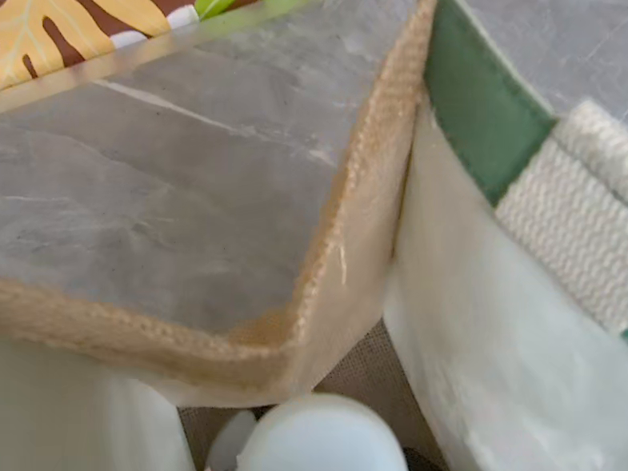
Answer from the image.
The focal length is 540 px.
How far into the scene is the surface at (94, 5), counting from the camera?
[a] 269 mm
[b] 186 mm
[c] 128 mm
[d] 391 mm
d
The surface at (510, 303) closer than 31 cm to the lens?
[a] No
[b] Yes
b
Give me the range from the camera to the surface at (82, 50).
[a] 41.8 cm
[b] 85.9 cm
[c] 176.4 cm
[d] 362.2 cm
a
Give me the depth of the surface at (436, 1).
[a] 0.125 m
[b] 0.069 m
a
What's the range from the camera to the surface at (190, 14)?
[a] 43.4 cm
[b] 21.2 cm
a
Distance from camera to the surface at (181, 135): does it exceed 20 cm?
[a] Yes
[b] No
a
